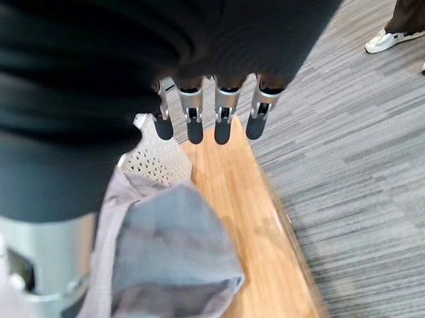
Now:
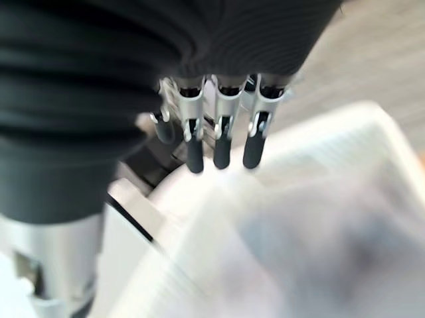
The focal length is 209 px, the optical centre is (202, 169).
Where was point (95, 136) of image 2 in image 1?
on the gripper
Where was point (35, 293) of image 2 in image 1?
on the gripper
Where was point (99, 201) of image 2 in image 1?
on the gripper
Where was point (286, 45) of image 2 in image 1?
on the gripper
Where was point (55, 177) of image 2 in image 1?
on the gripper
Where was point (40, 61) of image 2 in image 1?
on the gripper
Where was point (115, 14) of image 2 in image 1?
on the gripper
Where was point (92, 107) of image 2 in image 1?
on the gripper
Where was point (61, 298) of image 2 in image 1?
on the gripper
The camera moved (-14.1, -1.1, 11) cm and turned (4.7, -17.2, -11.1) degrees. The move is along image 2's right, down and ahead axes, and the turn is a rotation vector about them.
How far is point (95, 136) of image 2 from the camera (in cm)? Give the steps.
In image 1: it moves with the camera, so can't triangulate
Depth by eye ≈ 5.6 cm
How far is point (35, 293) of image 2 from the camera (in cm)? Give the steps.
In image 1: it moves with the camera, so can't triangulate
Depth by eye ≈ 6.7 cm
